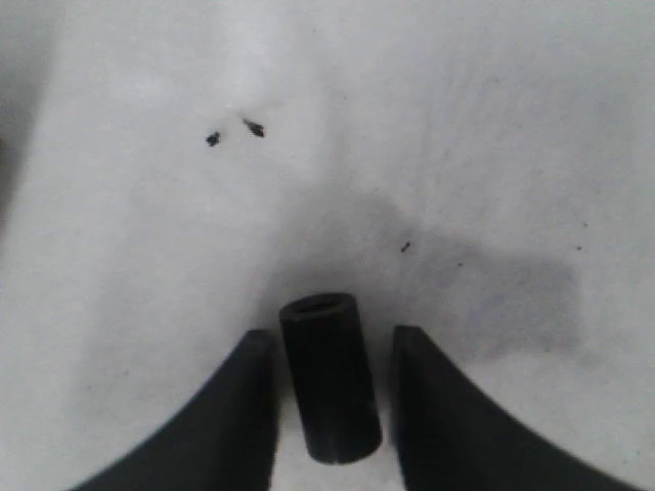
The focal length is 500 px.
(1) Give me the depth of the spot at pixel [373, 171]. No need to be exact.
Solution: 12 cm
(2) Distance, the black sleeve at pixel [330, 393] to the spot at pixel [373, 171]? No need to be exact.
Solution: 5 cm
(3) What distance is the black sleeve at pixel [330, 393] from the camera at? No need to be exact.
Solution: 11 cm
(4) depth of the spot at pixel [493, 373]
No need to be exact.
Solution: 13 cm
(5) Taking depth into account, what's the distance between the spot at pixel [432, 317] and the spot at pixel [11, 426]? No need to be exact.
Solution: 10 cm
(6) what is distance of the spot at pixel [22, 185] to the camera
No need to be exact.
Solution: 11 cm
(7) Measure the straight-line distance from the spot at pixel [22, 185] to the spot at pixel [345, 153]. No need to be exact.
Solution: 7 cm
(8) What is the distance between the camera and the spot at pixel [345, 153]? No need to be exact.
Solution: 12 cm
